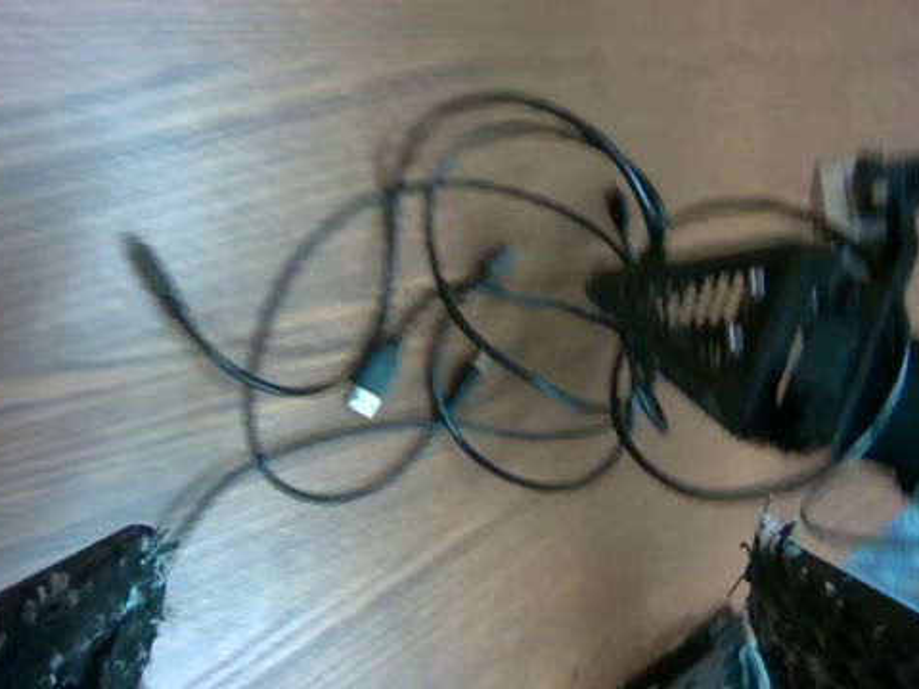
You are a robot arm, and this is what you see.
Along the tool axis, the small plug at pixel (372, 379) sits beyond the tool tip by 0.24 meters.
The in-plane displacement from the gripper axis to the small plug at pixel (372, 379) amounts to 0.05 meters left and 0.10 meters down.
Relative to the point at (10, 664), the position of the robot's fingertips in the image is higher.
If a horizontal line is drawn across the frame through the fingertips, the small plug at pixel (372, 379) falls above it.
